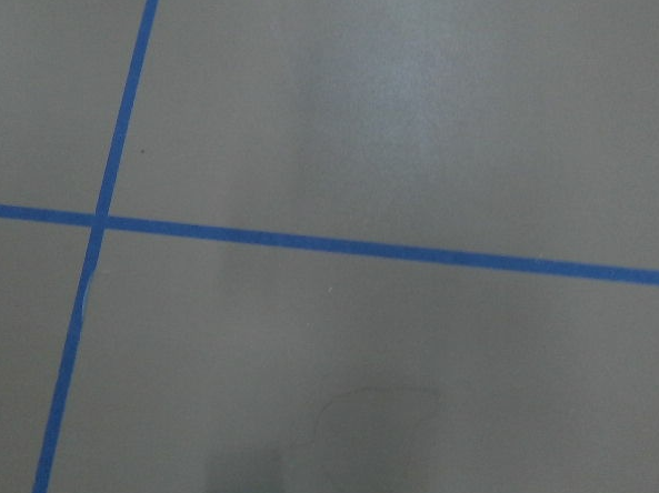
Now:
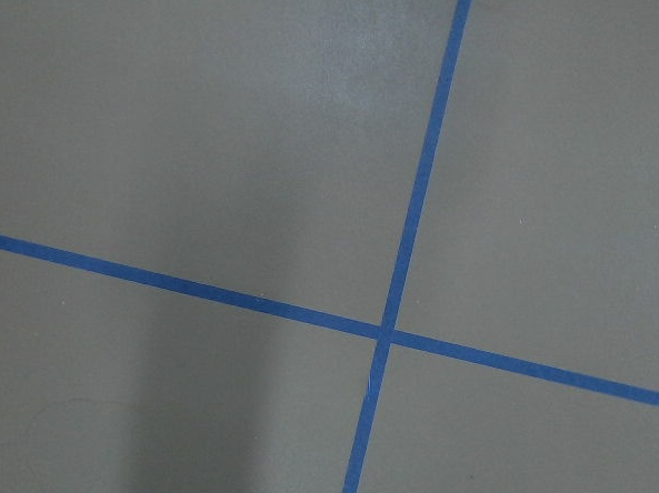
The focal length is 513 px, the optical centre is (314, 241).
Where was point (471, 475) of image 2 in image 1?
out of view
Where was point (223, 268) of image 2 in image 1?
[492, 234]
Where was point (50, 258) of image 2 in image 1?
[309, 246]
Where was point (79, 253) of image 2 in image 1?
[338, 238]
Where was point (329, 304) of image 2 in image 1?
[615, 258]
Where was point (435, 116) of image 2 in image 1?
out of view
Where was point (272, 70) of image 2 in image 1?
[501, 35]
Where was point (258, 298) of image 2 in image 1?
[536, 260]
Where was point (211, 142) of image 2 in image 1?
[454, 111]
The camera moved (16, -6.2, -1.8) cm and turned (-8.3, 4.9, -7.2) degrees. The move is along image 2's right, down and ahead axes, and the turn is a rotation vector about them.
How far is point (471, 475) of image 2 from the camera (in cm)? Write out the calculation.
Match in image 1: out of view, so can't triangulate
Estimated depth ≈ 36.9 cm
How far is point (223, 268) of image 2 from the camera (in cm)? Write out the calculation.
Match in image 1: (492, 234)
Lens distortion: small
Without the rotation = (492, 234) rotated by (8.3, -4.9, 7.2) degrees = (450, 180)
Disparity in x = 450 − 223 = 227 px
Pixels from centre = 450 − 314 = 136 px
Depth = (focal length × move right − pixels from centre × move ahead) / disparity = (513 × 16 − 136 × (-1.8)) / 227 = (8208 − (-244.8)) / 227 = 8452.8 / 227 = 37.2 cm
